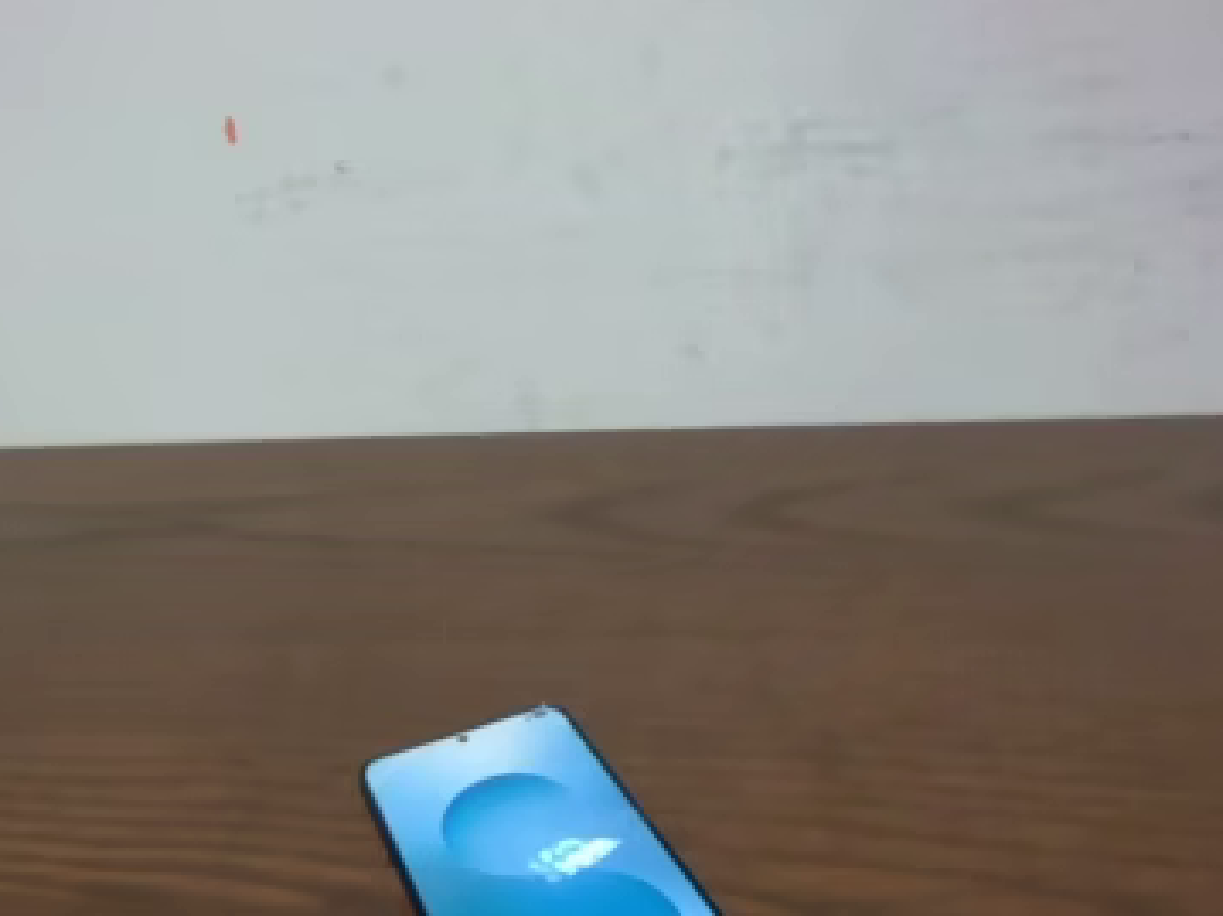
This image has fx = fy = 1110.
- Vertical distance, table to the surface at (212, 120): 16.9 centimetres
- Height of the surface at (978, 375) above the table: 1.7 centimetres
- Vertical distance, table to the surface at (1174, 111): 14.3 centimetres
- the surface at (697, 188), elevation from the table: 12.1 centimetres
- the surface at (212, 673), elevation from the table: 0.0 centimetres
